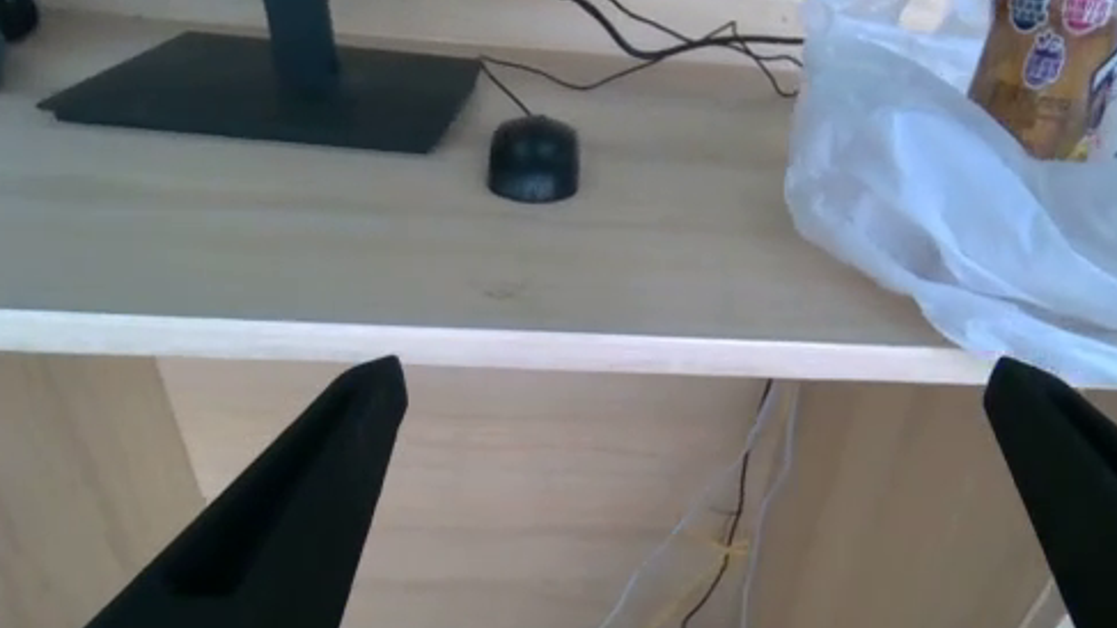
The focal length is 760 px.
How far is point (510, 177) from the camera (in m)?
0.411
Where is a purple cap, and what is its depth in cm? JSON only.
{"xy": [1067, 63], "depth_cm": 30.7}
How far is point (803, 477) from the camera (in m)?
0.838
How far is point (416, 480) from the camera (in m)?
0.947
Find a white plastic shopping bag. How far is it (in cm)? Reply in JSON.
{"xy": [1063, 237], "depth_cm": 27.3}
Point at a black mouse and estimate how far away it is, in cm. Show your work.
Position in the image: (535, 159)
Edge pixels: (489, 159), (579, 159)
Size in the image = 579 - 489 = 90 px
Physical size ≈ 4.9 cm
Depth = focal length · physical size / size in the image = 760 · 4.9 / 90 = 41.4 cm
